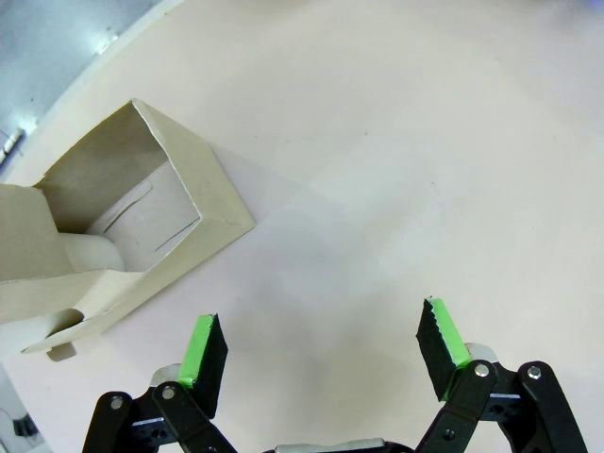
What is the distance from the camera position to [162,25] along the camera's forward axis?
0.271m

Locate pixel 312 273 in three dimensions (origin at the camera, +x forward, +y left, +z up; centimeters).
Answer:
(23.9, -0.8, -2.9)

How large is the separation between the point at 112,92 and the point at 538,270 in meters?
0.398

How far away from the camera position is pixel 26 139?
4.441 feet

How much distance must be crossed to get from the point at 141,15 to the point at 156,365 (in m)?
1.656

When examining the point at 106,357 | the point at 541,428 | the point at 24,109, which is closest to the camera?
the point at 541,428

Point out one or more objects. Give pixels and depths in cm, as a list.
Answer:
- brown cardboard carrier (114, 235): 26.2 cm

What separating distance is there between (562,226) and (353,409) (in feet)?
0.704

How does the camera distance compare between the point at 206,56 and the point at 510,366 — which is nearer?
the point at 510,366

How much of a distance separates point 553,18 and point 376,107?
0.224 m

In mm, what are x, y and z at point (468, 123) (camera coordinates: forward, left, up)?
(229, -126, 82)

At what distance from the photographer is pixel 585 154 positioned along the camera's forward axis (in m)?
0.213

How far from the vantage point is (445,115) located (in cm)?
23.2

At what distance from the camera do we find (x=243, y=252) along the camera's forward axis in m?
0.247

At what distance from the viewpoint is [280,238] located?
0.799ft

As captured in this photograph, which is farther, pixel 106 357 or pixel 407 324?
pixel 106 357

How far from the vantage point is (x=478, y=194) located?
8.90 inches

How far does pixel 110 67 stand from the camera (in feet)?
0.905
